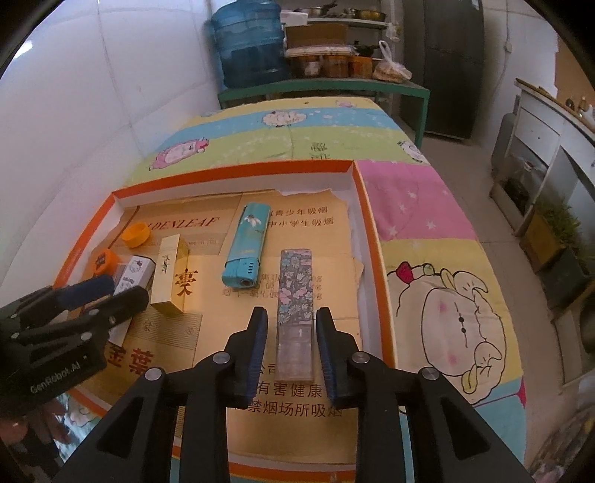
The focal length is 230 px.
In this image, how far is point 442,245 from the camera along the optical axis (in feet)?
0.540

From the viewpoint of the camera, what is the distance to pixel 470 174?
111.7cm

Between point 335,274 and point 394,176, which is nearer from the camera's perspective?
point 335,274

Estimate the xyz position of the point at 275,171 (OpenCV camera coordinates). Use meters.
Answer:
(-0.017, -0.079, 0.207)

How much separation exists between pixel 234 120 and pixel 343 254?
41.3cm

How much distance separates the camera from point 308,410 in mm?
103

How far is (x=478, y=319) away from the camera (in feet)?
0.394

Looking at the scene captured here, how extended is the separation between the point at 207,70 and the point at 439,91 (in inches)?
64.63

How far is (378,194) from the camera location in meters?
0.211

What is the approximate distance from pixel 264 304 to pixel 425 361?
110mm

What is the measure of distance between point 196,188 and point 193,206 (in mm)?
20

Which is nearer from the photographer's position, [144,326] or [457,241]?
[144,326]

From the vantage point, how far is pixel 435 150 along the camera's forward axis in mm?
1325

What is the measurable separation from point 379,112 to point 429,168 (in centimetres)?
23.9

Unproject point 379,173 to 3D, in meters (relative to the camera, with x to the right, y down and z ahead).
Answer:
(0.096, -0.092, 0.235)

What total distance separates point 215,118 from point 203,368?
56.1cm

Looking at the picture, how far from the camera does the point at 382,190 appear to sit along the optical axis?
21.5 cm

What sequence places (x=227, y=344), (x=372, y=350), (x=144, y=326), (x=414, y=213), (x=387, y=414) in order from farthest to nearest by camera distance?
(x=414, y=213)
(x=144, y=326)
(x=372, y=350)
(x=227, y=344)
(x=387, y=414)

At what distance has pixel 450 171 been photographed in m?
1.143

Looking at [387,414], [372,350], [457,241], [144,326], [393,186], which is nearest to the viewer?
[387,414]

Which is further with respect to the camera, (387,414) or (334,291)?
(334,291)

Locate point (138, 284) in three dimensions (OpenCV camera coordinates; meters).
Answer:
(-0.121, 0.023, 0.149)

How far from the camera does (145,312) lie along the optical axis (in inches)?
5.77
